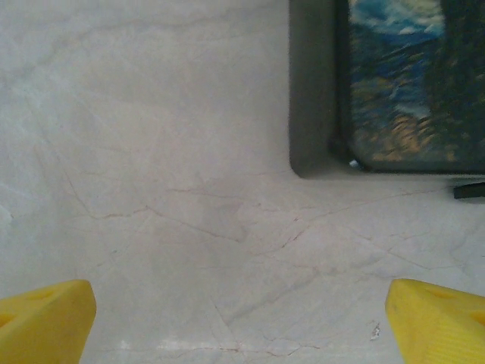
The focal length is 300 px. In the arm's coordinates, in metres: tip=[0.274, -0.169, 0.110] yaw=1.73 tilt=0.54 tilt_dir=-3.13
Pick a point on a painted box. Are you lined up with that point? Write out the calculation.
Painted box: at (394, 83)
Going straight down, the gripper lands at: (225, 252)
Error right in the picture ≈ 0.057 m
Error up in the picture ≈ 0.071 m
Picture right, in the arm's axes = (cos(yaw), sin(yaw)) = (cos(1.73), sin(1.73)) = (-0.159, 0.987)
Picture up, in the arm's axes = (-sin(yaw), cos(yaw)) = (-0.987, -0.159)
Move = error right · picture right + error up · picture up = 0.057 · (-0.159, 0.987) + 0.071 · (-0.987, -0.159) = (-0.079, 0.045) m
Target = tip + move = (0.274, -0.169) + (-0.079, 0.045) = (0.195, -0.124) m
Distance to move = √((-0.079)² + 0.045²) = 0.091 m
Lined up (within 0.02 m)? 0.091 ≥ 0.02, so no
